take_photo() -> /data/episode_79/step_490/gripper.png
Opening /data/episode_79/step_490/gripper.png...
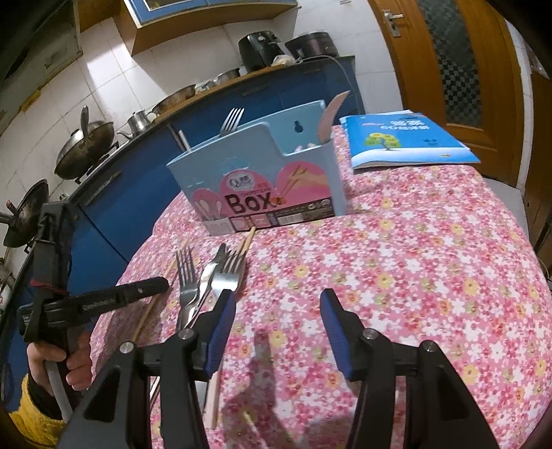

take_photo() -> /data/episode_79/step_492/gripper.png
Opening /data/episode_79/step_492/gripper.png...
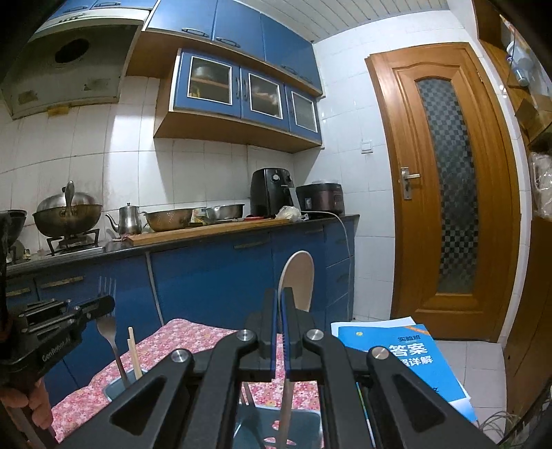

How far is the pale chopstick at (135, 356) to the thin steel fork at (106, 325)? 4.4 centimetres
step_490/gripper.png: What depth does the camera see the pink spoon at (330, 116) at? 15.3 centimetres
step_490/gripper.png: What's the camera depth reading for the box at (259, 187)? 20.4 centimetres
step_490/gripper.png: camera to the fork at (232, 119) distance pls 23.2 centimetres
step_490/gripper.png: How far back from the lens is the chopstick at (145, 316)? 21.0 centimetres
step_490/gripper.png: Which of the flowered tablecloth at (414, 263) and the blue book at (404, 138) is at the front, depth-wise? the flowered tablecloth
